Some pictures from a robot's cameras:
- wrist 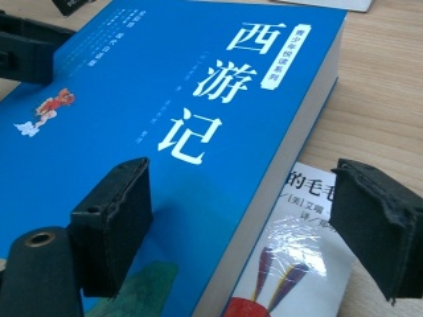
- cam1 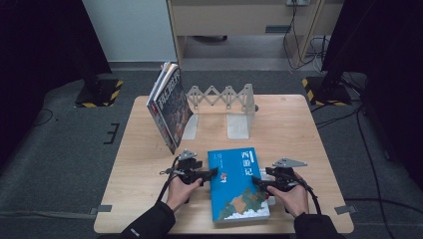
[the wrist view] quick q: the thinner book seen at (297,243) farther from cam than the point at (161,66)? No
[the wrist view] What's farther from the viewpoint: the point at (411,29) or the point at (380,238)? The point at (411,29)
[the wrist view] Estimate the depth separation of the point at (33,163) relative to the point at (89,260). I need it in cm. 7.3 cm
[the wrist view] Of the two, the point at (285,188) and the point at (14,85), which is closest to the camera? The point at (285,188)
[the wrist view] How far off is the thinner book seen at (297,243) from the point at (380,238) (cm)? 5.3 cm
